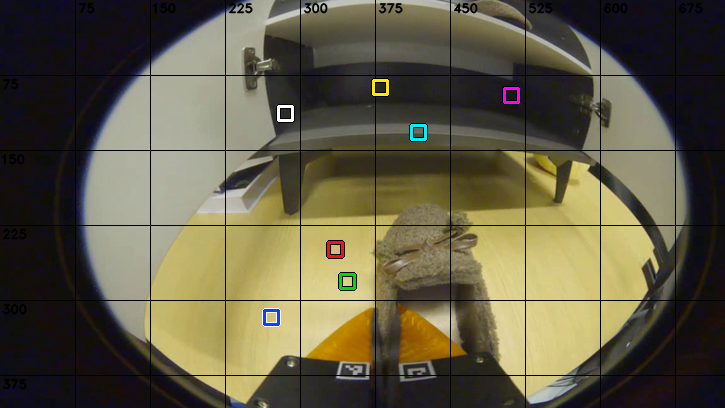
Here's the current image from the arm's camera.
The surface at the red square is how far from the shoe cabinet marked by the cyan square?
Straight line: 179 millimeters.
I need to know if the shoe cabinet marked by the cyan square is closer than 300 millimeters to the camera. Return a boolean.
True
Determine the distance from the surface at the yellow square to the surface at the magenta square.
Estimated: 314 millimeters.
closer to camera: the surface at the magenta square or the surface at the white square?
Closer: the surface at the white square
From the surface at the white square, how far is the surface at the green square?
270 millimeters
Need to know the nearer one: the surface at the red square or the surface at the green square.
the surface at the green square
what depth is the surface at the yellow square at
Depth: 350 millimeters.
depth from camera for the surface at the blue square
Roughly 168 millimeters from the viewpoint.
